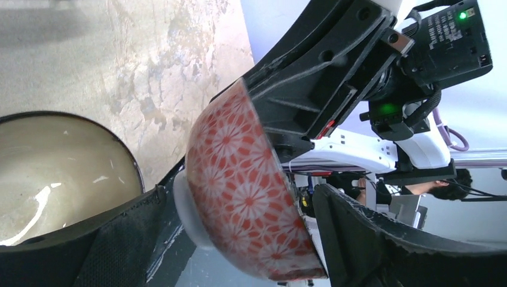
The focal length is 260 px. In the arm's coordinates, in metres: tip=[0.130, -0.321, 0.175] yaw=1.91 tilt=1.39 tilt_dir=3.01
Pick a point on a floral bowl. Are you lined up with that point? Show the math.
Floral bowl: pixel (236, 173)
Where the gripper would land if lowered vertically: (75, 193)
Error right in the picture ~ -0.048 m, ignoring height (the point only appears right of the landing spot because of the viewpoint)
Error up in the picture ~ 0.003 m
Picture right, in the arm's axes = (cos(yaw), sin(yaw)) = (cos(1.91), sin(1.91)) = (-0.333, 0.943)
Picture up, in the arm's axes = (-sin(yaw), cos(yaw)) = (-0.943, -0.333)
Move = error right * picture right + error up * picture up = -0.048 * (-0.333, 0.943) + 0.003 * (-0.943, -0.333) = (0.013, -0.046) m
Goal = tip + move = (0.130, -0.321) + (0.013, -0.046) = (0.143, -0.367) m
Length of the move = sqrt(0.013**2 + (-0.046)**2) = 0.048 m
Lined up (within 0.02 m)? 0.048 >= 0.02, so no
